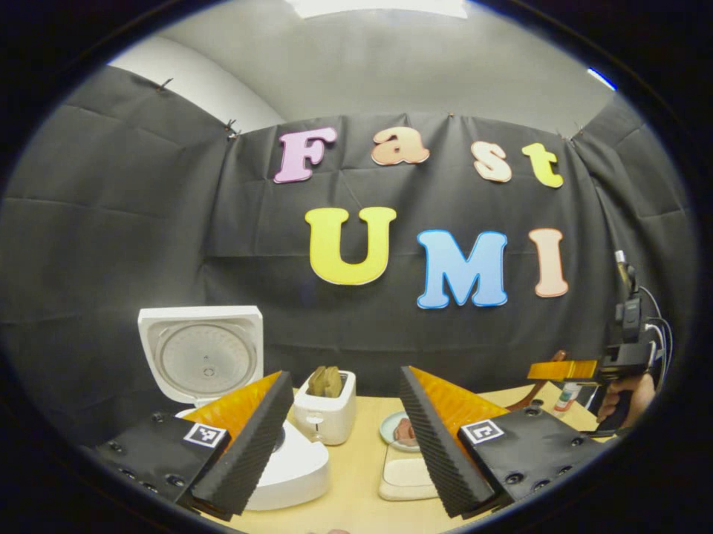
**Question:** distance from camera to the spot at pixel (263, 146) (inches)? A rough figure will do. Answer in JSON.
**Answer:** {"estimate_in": 40}

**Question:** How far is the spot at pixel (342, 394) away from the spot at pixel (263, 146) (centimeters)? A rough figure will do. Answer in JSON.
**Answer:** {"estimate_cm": 126}

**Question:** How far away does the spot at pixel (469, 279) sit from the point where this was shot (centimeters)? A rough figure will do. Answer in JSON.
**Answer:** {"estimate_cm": 79}

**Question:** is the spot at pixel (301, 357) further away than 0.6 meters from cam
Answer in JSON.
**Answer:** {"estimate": true}

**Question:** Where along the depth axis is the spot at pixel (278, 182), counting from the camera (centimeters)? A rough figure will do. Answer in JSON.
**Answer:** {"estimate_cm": 96}

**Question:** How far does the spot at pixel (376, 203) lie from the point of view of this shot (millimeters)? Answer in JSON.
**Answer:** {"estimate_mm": 878}

